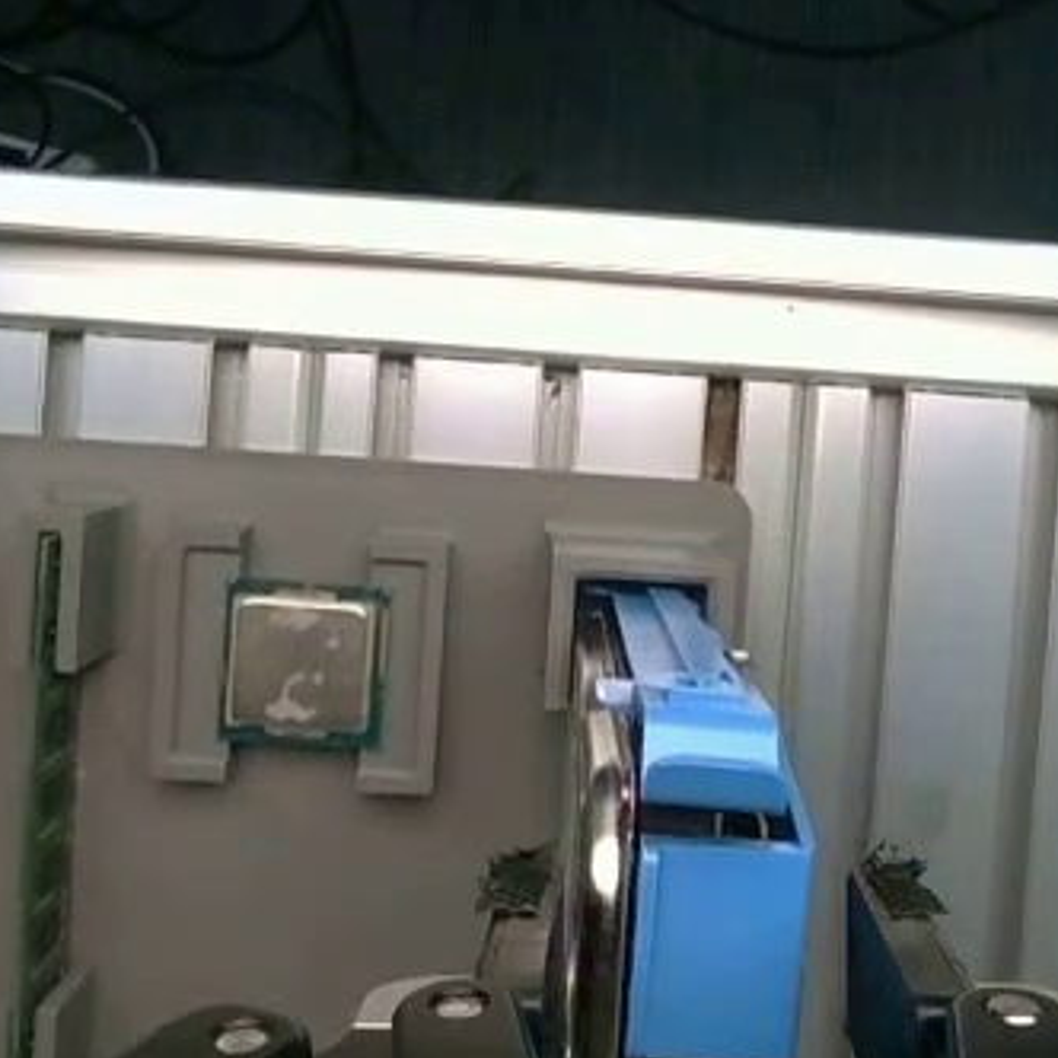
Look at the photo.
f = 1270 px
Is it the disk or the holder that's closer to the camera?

the disk

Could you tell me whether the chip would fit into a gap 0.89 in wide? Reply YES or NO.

NO

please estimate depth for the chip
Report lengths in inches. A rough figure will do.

11 in

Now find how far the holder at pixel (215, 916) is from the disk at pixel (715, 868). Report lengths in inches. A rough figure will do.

8 in

